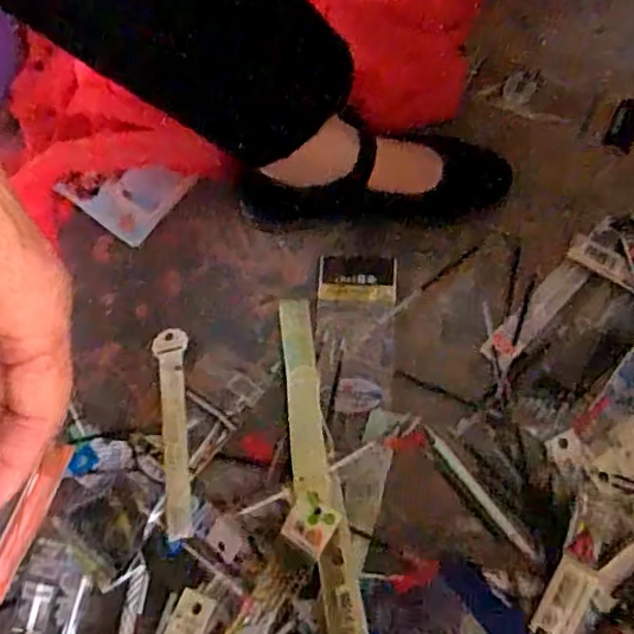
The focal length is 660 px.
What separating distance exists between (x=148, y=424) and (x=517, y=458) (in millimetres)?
287

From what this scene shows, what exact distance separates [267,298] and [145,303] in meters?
0.106

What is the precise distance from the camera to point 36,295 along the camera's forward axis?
0.628 ft

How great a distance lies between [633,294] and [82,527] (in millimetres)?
469

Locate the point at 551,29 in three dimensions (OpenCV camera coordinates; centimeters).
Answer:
(26.1, -32.0, 70.6)

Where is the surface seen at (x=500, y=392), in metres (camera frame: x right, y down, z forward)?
(0.146, 0.060, 0.517)

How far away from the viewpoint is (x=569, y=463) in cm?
48.2

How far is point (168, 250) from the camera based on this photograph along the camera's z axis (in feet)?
1.925

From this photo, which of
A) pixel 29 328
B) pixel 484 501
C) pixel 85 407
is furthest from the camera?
pixel 85 407

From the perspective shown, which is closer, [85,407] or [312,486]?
[312,486]

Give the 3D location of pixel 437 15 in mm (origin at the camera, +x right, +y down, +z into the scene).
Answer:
(128, -319, 678)

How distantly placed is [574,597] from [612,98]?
0.486m

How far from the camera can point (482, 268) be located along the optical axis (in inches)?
22.07

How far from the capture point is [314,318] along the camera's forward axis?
55.0cm

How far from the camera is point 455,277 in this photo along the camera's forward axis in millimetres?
559

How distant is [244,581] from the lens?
46.4cm

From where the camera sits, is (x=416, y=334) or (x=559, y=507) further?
(x=416, y=334)

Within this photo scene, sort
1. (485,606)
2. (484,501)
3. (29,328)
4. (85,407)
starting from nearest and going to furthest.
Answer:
(29,328) < (485,606) < (484,501) < (85,407)

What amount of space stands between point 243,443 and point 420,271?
205 millimetres

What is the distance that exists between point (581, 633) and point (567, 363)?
196 mm

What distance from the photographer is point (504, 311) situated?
54.8 cm

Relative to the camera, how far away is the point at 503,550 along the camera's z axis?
1.526ft
